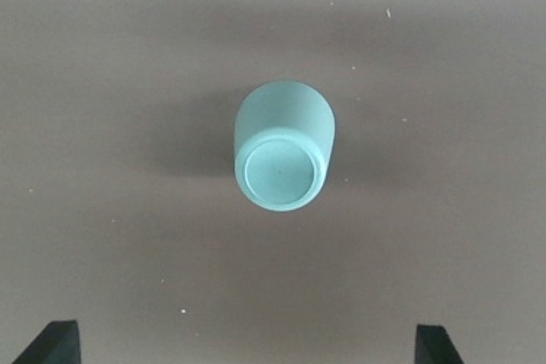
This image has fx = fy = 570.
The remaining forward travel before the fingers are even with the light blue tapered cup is 0.19 m.
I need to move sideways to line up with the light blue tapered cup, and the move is 0.01 m right.
